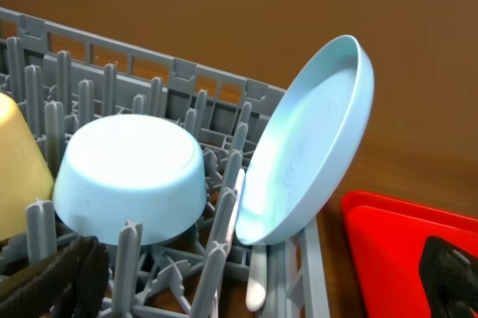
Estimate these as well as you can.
The gripper is lined up with the white utensil handle seen at (x=256, y=287) once it moves 1 cm to the left and 14 cm down.
The lateral correction needed for the light-blue plate seen at (x=314, y=131) is to the right.
Along the gripper's pointing direction, the white utensil handle seen at (x=256, y=287) lies ahead of the fingertips by 10 cm.
The camera sees the light-blue plate seen at (x=314, y=131) at a depth of 27 cm.
